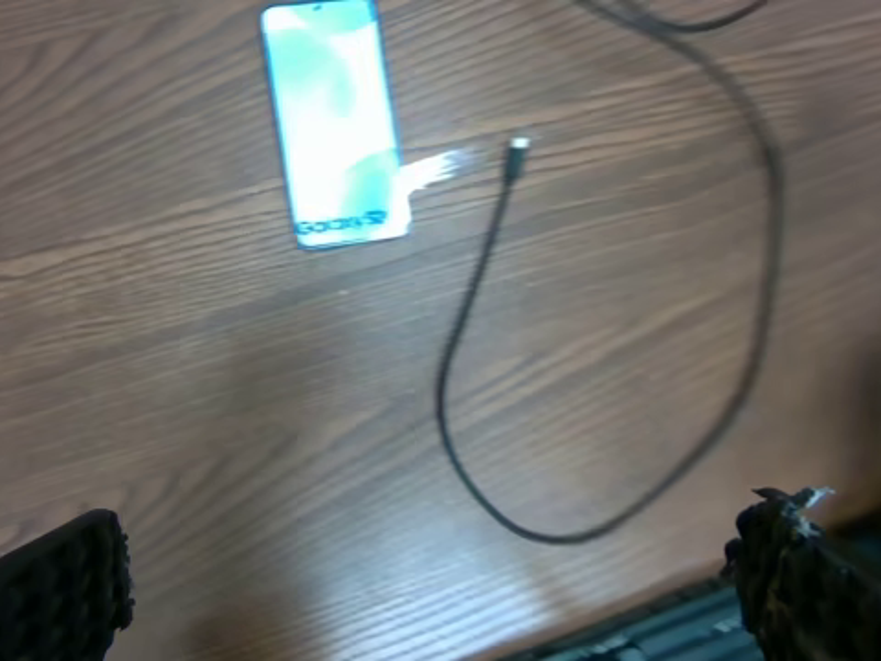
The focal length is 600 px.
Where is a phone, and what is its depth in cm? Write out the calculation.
Location: (323, 35)
Edges: (279, 130), (391, 112)
Apparent size = √((391 - 279)² + (130 - 112)²) = 113 px
Physical size ≈ 7.4 cm
Depth = focal length · physical size / apparent size = 600 · 7.4 / 113 = 39.3 cm
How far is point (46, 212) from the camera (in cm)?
37.6
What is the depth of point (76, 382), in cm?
38.3
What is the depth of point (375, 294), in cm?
40.6
